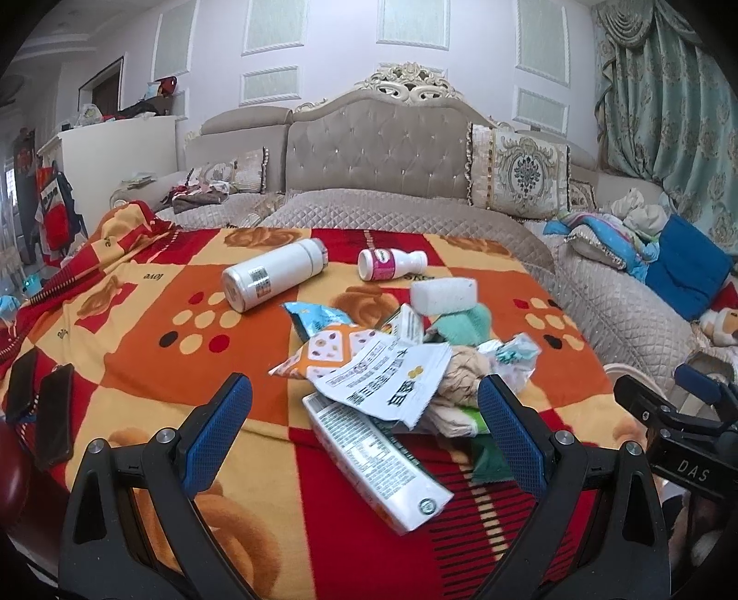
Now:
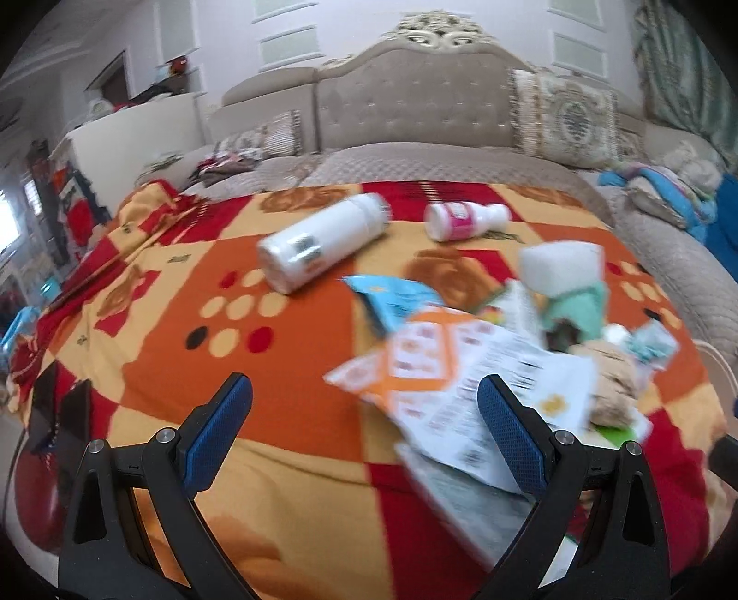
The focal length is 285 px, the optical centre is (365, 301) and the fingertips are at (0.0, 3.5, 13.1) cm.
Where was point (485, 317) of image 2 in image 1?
[380, 330]
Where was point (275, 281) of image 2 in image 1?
[233, 302]
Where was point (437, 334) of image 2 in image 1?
[340, 337]
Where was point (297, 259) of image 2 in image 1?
[252, 286]
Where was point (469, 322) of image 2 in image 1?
[363, 331]
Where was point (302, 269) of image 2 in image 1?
[255, 294]
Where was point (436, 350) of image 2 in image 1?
[337, 346]
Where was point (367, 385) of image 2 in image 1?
[291, 366]
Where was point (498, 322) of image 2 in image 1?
[388, 333]
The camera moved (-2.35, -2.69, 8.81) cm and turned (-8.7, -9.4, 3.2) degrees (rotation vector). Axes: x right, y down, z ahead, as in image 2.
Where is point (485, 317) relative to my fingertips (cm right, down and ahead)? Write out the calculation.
Match in image 1: (380, 330)
Lens distortion: too large to triangulate
Estimated depth: about 19.2 cm
Right of the camera: about 8.7 cm
Down from the camera: about 1.1 cm
Offset = (right, down, depth) - fingertips = (8.7, 1.1, 19.2) - (0.0, 3.5, 13.1) = (8.7, -2.4, 6.1) cm
Between the fingers? no
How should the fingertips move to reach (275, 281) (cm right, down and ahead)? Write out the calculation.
Match in image 1: (233, 302)
Lens distortion: too large to triangulate
Estimated depth: about 30.2 cm
Right of the camera: about -9.9 cm
Down from the camera: about -2.3 cm
Offset = (right, down, depth) - fingertips = (-9.9, -2.3, 30.2) - (0.0, 3.5, 13.1) = (-9.9, -5.8, 17.1) cm
Between the fingers? no
